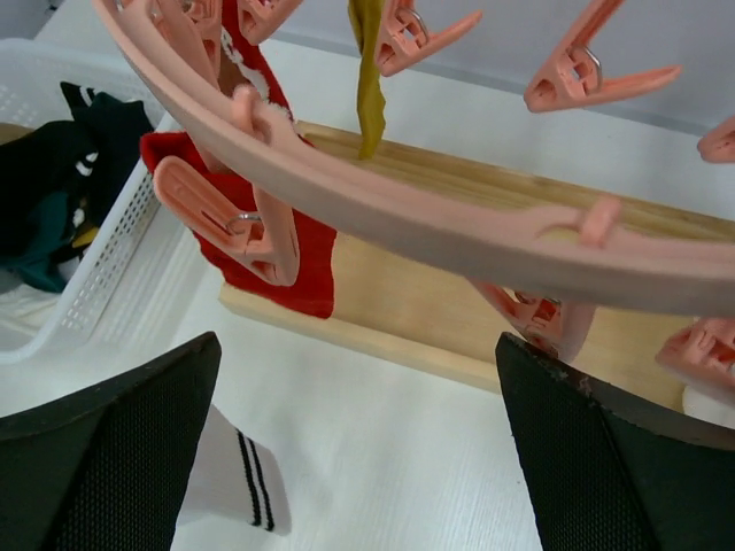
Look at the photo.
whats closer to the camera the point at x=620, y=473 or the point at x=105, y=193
The point at x=620, y=473.
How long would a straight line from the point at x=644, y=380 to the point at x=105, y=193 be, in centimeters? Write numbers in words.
Sixty-one centimetres.
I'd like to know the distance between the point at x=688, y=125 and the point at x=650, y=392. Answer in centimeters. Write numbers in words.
Thirty-seven centimetres.
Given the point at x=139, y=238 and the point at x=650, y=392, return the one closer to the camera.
The point at x=650, y=392.
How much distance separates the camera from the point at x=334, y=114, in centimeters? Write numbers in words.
Sixty centimetres.
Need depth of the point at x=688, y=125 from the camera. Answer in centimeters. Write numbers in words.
Fifty-eight centimetres.
